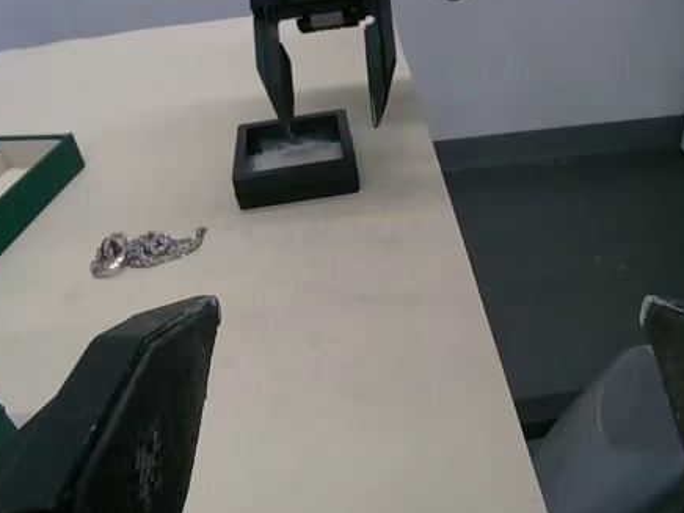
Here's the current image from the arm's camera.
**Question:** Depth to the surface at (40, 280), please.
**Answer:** Maybe 319 mm.

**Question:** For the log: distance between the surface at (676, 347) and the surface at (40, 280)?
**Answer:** Close to 306 mm.

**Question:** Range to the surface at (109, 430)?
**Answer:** That's 63 mm.

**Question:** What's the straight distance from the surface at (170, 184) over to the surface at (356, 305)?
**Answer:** ~164 mm

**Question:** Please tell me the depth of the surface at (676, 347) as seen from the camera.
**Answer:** I'd estimate 87 mm.

